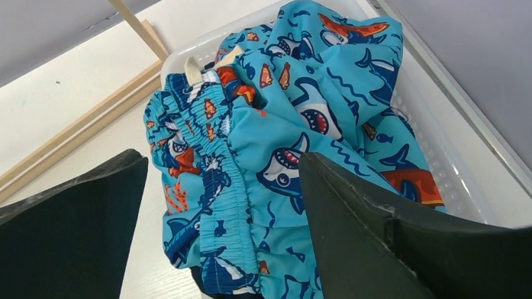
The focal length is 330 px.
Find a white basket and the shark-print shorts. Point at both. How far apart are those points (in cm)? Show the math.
White basket: at (487, 199), depth ≈ 36.4 cm
Shark-print shorts: at (287, 104), depth ≈ 23.1 cm
Difference in the image plane ≈ 26.9 cm
Depth difference = 36.4 - 23.1 = 13.3 cm
Total distance = √(difference in the image plane² + depth difference²) = √(26.9² + 13.3²) = 30.0 cm
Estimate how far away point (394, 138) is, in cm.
26.5
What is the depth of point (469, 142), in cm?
39.7
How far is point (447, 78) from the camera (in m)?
0.45
